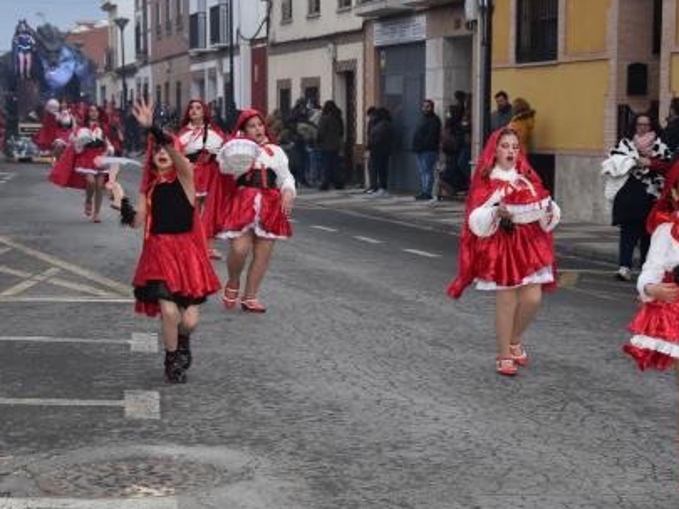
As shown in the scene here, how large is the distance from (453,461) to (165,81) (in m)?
55.3

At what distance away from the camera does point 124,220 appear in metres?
7.91

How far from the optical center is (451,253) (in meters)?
16.0

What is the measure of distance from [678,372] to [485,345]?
3.82 meters

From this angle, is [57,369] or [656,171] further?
[656,171]

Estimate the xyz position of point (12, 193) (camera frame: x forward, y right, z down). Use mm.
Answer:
(26350, -6290, -1177)

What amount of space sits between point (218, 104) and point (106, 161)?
125ft

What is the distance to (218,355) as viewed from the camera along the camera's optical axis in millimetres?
8802

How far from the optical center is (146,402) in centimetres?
731

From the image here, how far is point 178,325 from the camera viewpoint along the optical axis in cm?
800

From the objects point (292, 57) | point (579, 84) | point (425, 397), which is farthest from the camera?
point (292, 57)

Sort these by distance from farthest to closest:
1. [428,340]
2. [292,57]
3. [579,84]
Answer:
[292,57], [579,84], [428,340]

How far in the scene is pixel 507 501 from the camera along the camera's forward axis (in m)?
5.44

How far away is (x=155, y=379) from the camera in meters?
7.99

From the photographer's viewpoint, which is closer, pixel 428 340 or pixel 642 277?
pixel 642 277

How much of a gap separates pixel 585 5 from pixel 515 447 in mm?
16180

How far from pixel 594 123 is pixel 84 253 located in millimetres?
9402

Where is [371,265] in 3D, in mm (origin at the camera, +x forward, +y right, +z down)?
(14393, 334, 114)

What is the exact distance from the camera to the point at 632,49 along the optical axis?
2071cm

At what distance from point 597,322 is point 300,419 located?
4.23m

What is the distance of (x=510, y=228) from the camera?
8.42 m

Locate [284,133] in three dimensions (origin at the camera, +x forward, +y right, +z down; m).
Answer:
(30.18, -1.22, -2.67)
